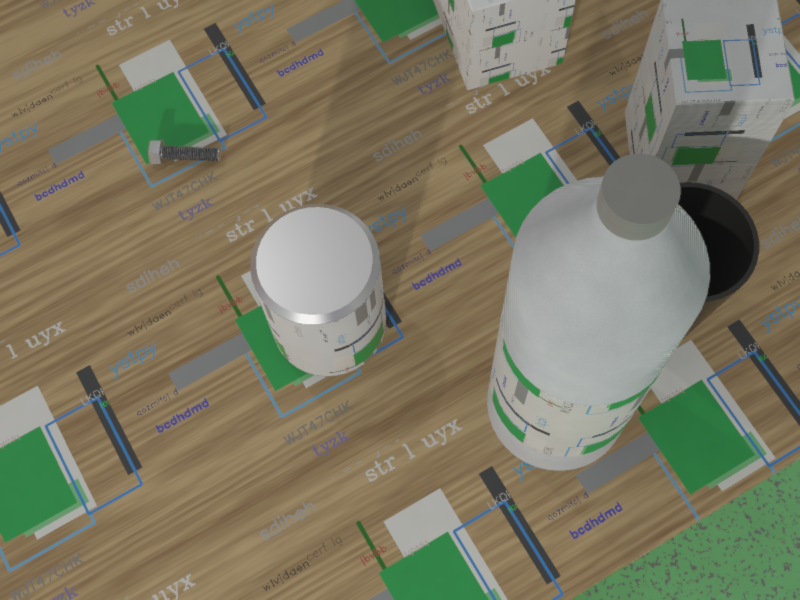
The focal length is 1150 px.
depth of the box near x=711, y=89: 65.4 centimetres.
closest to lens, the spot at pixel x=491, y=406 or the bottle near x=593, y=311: The bottle near x=593, y=311.
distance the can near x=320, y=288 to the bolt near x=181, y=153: 20.0 centimetres.
